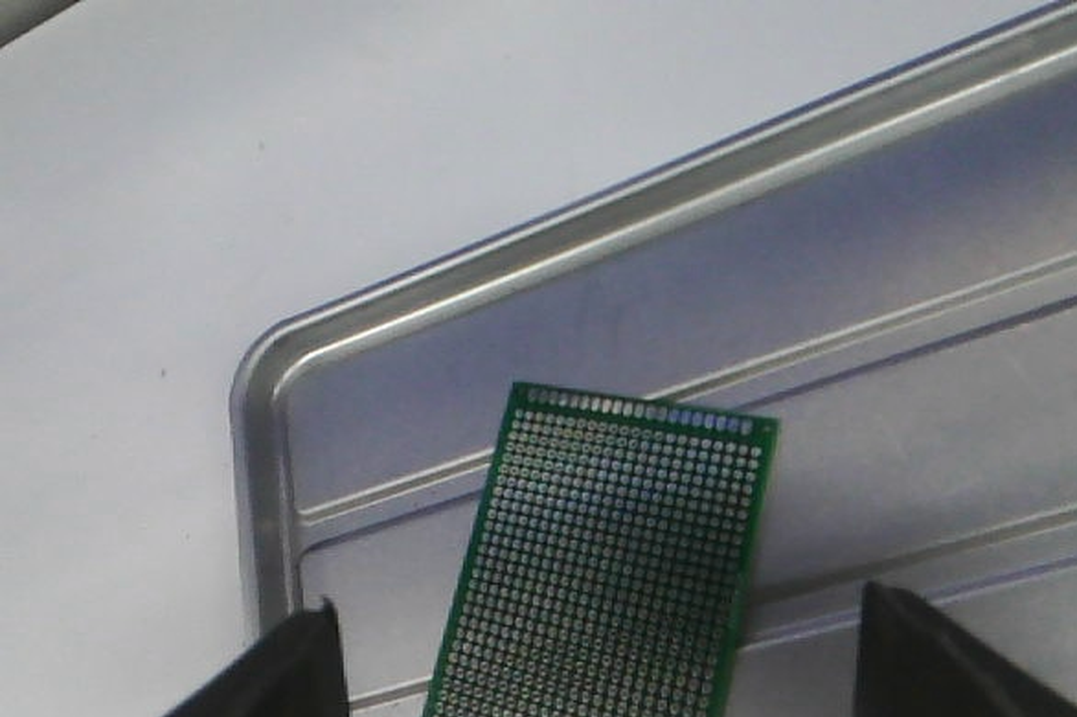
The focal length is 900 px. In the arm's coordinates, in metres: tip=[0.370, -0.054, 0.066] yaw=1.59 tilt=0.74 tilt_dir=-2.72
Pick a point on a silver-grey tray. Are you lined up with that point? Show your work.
Silver-grey tray: at (921, 271)
Spot straight below the gripper: (715, 681)
Offset right in the picture: about 0.047 m
Offset up in the picture: about 0.078 m
Picture right, in the arm's axes = (cos(yaw), sin(yaw)) = (cos(1.59), sin(1.59)) = (-0.019, 1.000)
Picture up, in the arm's axes = (-sin(yaw), cos(yaw)) = (-1.000, -0.019)
Move = offset right * picture right + offset up * picture up = 0.047 * (-0.019, 1.000) + 0.078 * (-1.000, -0.019) = (-0.079, 0.046) m
Target = tip + move = (0.370, -0.054) + (-0.079, 0.046) = (0.291, -0.008) m
Distance to move = sqrt((-0.079)^2 + 0.046^2) = 0.091 m
Lined up (within 0.02 m)? 0.091 >= 0.02, so no
